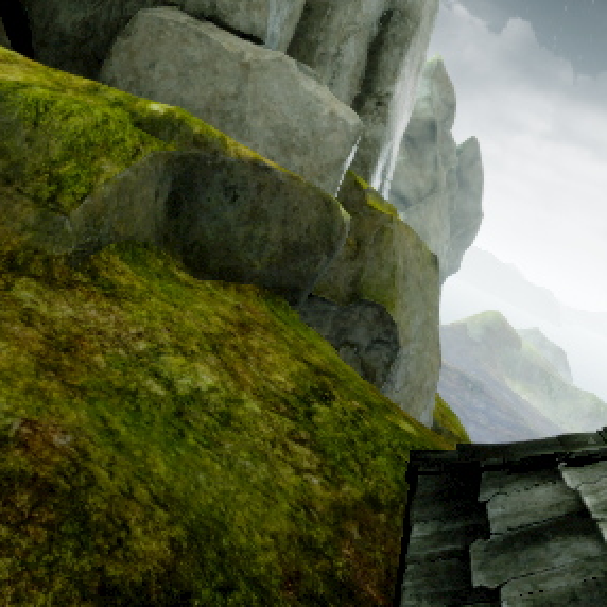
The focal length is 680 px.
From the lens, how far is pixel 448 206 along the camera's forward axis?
7113cm

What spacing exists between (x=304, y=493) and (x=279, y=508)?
0.26 metres

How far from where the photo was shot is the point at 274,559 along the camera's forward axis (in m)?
3.10

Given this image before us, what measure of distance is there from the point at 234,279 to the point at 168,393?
2299mm

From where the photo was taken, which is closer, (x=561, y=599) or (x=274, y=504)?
(x=561, y=599)

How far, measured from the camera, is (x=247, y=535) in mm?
3104

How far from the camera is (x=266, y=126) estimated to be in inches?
394

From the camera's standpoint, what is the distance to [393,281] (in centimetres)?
1467

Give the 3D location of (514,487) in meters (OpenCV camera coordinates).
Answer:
(0.98, 0.82, 3.57)

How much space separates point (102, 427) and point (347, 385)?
251 centimetres

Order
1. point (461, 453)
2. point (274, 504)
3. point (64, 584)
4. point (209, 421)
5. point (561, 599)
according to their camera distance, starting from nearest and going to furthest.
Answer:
point (64, 584) → point (561, 599) → point (274, 504) → point (209, 421) → point (461, 453)

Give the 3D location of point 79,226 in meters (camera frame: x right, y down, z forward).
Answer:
(-1.43, -0.50, 4.24)

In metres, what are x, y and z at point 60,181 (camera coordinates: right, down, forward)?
(-1.60, -0.80, 4.30)

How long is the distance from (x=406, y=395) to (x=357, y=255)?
3197 mm

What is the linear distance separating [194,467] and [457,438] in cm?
1563

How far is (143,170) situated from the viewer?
486 centimetres

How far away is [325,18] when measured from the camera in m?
14.8

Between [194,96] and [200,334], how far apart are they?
640 cm

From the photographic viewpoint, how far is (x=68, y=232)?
4.18 meters

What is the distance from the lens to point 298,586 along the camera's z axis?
3062mm

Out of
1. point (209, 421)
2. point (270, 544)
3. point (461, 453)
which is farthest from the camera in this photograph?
point (461, 453)

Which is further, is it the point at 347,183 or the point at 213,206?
the point at 347,183

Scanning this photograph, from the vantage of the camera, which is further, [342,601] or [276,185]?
[276,185]
